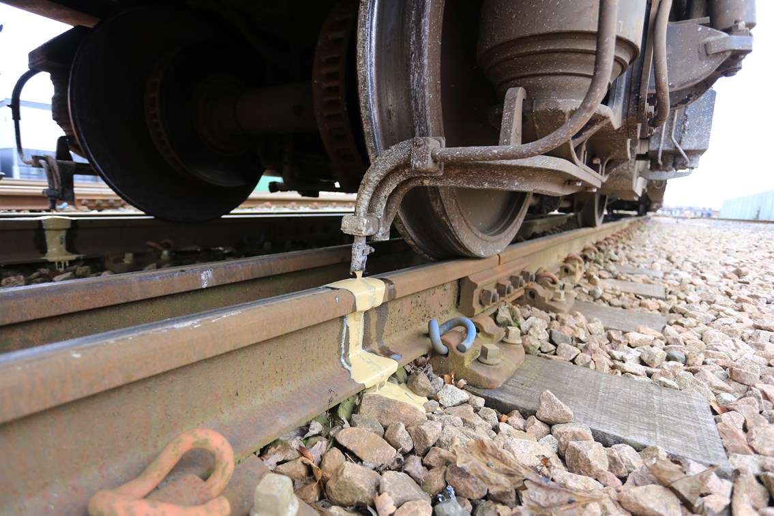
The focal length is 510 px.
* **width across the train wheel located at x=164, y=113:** 0.8 m
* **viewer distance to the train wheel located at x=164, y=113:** 1.8 m
